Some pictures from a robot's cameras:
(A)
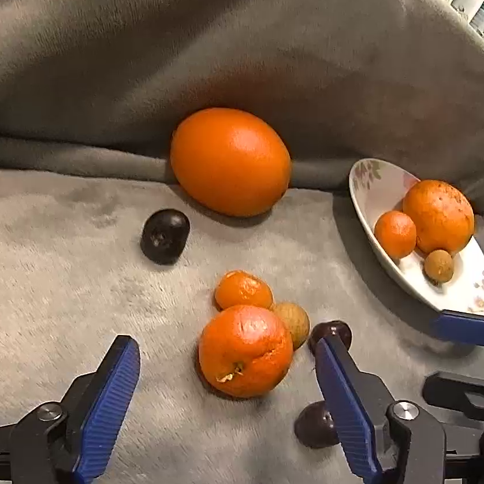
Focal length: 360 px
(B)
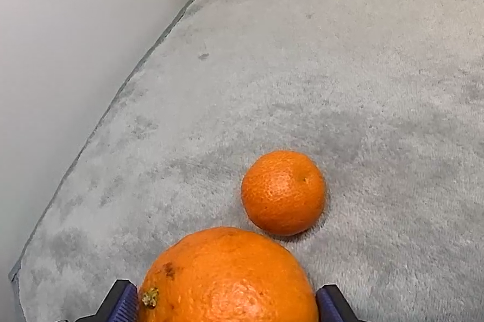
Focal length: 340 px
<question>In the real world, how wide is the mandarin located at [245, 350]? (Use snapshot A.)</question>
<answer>The real-world width of the mandarin located at [245, 350] is close to 4.1 cm.</answer>
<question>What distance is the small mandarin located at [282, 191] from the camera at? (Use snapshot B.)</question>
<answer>As far as I can tell, the small mandarin located at [282, 191] is 13.0 cm from the camera.</answer>
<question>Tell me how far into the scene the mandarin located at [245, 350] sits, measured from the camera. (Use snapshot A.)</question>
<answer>The mandarin located at [245, 350] sits 13.7 cm from the camera.</answer>
